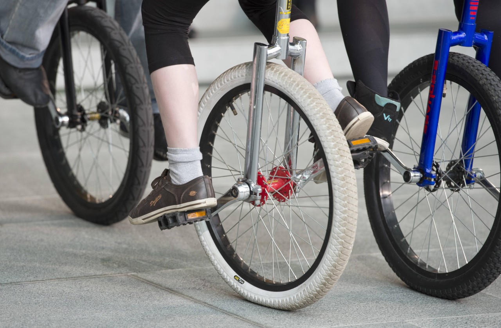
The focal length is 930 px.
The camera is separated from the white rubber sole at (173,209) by 181 cm.
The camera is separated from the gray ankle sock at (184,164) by 181 cm.
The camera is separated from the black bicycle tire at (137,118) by 227 cm.
